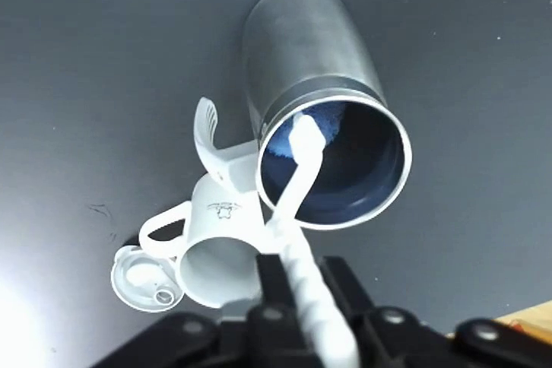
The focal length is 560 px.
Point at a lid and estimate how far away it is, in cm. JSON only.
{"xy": [143, 274], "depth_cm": 65.4}
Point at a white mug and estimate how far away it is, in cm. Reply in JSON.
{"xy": [214, 278], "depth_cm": 53.0}
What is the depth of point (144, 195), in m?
0.607
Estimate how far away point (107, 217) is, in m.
0.626
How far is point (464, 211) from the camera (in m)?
0.600
